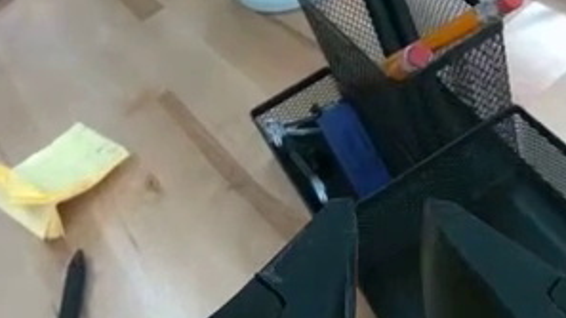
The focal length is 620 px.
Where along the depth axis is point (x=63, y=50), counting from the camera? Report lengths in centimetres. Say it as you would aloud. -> fifty-three centimetres
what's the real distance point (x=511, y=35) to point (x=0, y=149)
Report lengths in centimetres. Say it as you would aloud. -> thirty-seven centimetres
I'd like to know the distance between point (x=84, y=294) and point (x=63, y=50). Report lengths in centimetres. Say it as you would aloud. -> twenty-five centimetres
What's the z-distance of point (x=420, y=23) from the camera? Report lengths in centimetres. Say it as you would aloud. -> thirty centimetres
